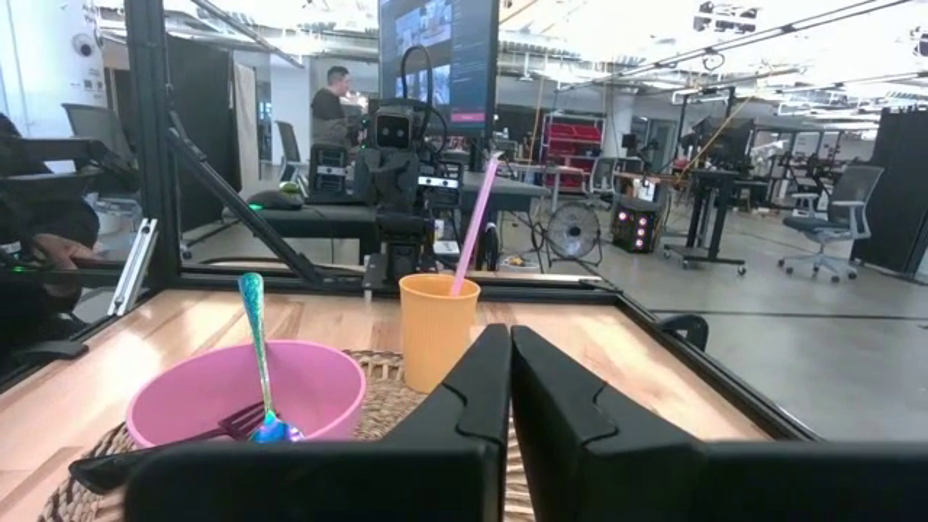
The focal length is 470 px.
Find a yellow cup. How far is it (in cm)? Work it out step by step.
Pixel: (440, 316)
Edge pixels: (402, 333), (469, 333)
Span in the image = 469 - 402 = 67 px
Actual span: about 6.6 cm
Distance from the camera = focal length * actual span / span in the image = 470 * 6.6 / 67 = 46.3 cm
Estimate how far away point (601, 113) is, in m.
5.624
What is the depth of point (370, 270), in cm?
79.0
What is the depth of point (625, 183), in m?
5.450
